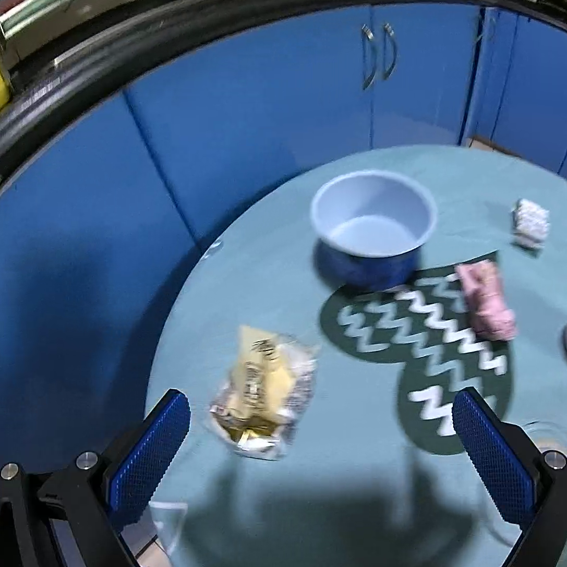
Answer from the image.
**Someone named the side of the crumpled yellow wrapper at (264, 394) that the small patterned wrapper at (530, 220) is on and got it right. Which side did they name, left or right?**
right

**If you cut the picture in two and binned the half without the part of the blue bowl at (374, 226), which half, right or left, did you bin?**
left

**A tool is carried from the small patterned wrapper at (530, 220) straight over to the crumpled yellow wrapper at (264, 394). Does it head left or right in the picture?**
left

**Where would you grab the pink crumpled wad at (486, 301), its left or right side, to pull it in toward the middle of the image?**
left

